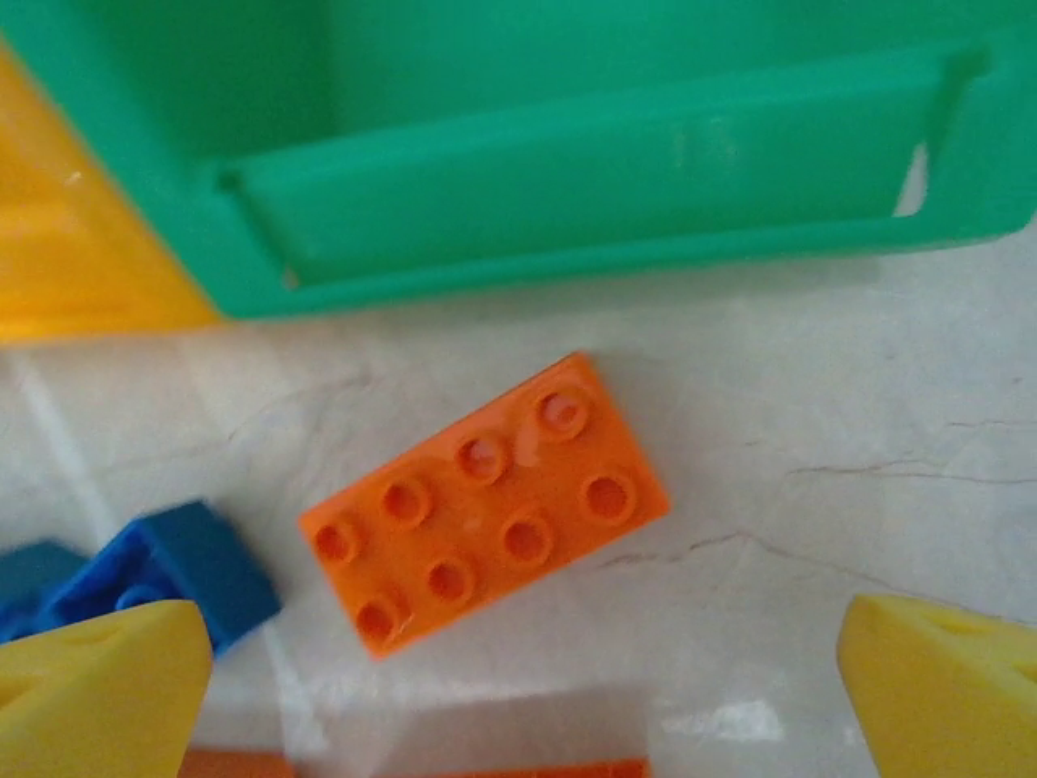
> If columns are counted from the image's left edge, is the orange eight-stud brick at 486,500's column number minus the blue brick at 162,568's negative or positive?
positive
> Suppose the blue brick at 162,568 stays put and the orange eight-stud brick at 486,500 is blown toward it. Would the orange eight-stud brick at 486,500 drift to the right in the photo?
no
